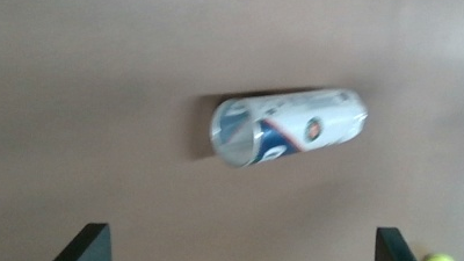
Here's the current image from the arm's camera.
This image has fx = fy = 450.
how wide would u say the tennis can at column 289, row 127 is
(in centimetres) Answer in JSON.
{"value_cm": 7.3}
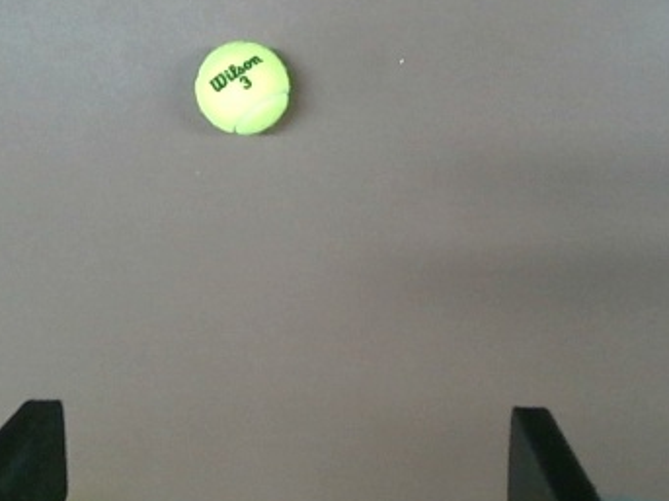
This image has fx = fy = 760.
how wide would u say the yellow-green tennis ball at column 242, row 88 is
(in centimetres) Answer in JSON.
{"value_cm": 6.9}
